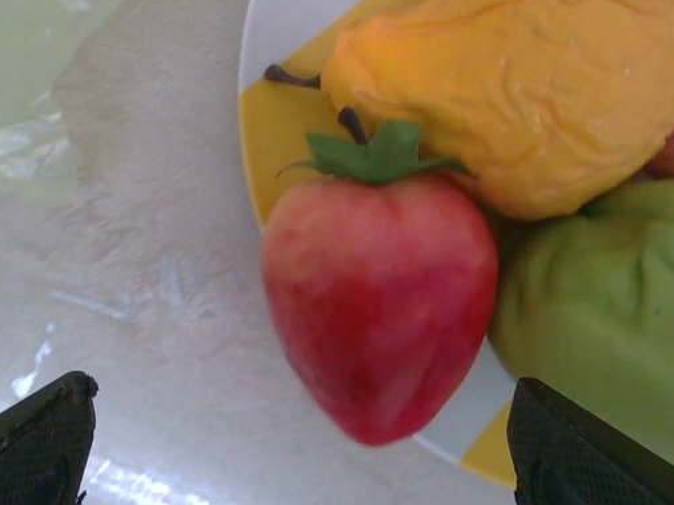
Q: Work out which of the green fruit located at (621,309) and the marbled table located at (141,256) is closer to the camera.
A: The green fruit
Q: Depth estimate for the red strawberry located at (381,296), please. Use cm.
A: 11.5 centimetres
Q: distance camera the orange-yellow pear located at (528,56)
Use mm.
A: 109 millimetres
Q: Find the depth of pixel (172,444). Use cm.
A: 16.5 centimetres
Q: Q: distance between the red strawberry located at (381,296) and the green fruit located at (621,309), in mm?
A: 51 millimetres
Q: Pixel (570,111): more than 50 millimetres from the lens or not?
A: Yes
